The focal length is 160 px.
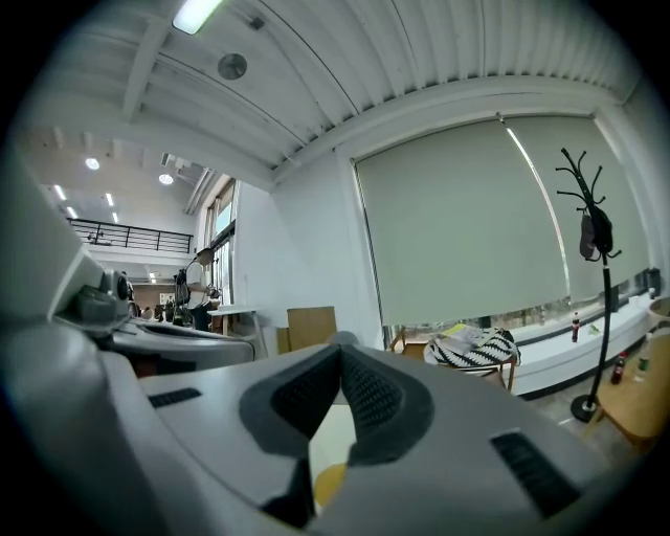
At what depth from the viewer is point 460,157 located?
106.5 centimetres

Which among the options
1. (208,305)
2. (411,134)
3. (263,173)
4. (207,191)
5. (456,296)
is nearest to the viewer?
(456,296)

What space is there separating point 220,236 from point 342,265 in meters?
4.164

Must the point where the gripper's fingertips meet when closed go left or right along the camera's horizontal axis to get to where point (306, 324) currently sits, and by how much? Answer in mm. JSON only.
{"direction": "left", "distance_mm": 344}

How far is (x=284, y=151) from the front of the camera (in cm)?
167.3

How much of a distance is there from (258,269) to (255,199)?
4.002 feet

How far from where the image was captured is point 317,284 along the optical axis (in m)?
1.576

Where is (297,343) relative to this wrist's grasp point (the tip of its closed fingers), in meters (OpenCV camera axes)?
(-0.457, 0.798, 1.508)

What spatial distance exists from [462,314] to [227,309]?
2.278 m

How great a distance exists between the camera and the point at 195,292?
145.4 centimetres

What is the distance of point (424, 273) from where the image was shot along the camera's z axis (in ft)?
4.091

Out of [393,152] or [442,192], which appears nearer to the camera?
[442,192]

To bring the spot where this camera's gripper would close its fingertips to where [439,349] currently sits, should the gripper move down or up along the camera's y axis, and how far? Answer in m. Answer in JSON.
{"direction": "down", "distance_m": 0.415}

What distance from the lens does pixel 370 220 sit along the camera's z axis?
1.526 m

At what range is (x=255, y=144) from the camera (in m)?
1.483

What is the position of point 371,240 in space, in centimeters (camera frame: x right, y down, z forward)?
(31.0, -26.7, 151.2)

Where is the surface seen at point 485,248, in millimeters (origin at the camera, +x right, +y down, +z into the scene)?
(1170, -152, 992)

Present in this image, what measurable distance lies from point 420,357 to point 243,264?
8.889 ft

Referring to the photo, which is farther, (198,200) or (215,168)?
(198,200)

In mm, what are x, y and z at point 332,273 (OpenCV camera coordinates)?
(-69, 61, 1495)

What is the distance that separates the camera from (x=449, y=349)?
0.691m

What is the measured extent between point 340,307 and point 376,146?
5.568ft

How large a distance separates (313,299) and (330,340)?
450mm

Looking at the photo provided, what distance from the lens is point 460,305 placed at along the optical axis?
108.2 centimetres

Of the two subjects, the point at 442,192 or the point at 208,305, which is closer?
the point at 442,192

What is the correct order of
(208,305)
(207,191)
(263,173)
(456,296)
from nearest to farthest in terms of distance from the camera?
1. (456,296)
2. (208,305)
3. (263,173)
4. (207,191)

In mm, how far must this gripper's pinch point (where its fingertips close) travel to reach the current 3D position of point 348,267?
1316
